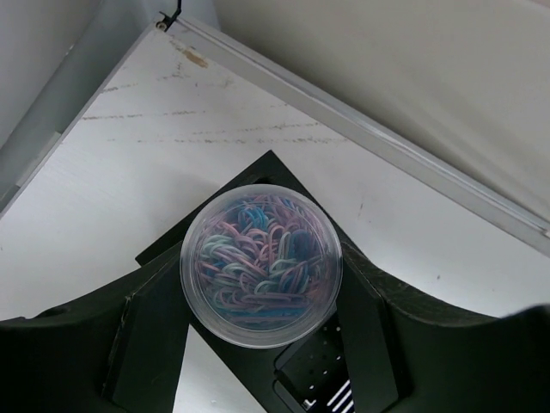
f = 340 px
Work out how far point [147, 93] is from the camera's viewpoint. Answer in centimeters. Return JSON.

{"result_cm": 34.7}

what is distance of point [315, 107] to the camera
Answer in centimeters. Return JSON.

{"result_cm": 38.8}

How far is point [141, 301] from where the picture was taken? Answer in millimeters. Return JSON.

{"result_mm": 87}

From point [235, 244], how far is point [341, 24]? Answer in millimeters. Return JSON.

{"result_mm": 289}

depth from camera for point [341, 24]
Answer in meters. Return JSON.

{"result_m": 0.328}

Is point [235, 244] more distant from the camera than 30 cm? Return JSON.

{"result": false}

